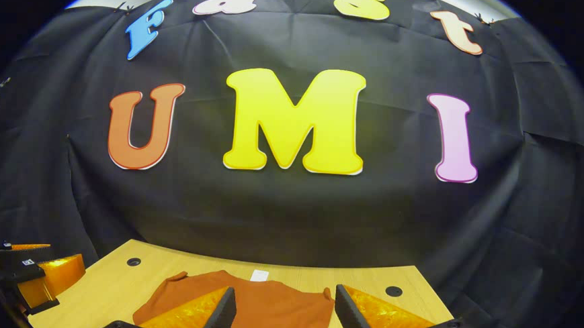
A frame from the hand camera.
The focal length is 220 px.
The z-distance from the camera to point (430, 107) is 51.0cm.
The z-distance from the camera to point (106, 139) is 52.2cm.
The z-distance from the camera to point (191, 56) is 53.3cm.
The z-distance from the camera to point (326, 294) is 46.7cm.
